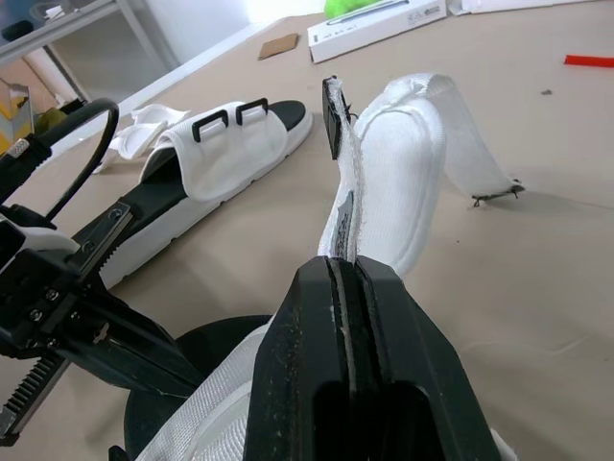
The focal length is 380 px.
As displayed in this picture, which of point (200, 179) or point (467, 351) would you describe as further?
point (200, 179)

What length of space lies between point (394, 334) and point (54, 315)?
0.517ft

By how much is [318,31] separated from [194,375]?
51.9 cm

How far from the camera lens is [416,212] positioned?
0.462ft

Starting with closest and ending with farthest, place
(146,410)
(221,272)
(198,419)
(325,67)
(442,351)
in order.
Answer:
(442,351)
(198,419)
(146,410)
(221,272)
(325,67)

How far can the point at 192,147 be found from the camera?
282 mm

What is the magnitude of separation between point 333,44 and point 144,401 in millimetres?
483

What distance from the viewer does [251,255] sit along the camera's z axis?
0.878ft

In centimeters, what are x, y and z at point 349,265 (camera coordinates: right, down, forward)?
(0.9, 0.7, 8.3)

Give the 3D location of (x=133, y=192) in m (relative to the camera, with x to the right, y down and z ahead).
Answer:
(-0.155, -0.036, 0.335)

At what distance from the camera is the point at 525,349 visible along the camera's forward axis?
0.510 feet

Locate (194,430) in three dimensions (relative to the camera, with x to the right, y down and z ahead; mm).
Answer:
(-37, 64, 123)

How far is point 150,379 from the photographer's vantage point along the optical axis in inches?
6.36

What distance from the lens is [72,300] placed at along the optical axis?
16.6 centimetres

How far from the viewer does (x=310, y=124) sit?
14.53 inches

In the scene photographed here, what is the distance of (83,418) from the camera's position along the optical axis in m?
0.208

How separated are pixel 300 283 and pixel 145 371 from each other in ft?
0.405

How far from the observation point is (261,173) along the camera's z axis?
13.38 inches

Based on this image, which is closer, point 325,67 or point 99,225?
point 99,225

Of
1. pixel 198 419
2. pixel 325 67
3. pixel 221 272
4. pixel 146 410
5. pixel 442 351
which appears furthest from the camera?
pixel 325 67

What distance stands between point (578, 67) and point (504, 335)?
0.260m

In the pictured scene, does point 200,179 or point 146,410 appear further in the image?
point 200,179

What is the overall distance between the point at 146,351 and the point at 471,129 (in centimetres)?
17.6
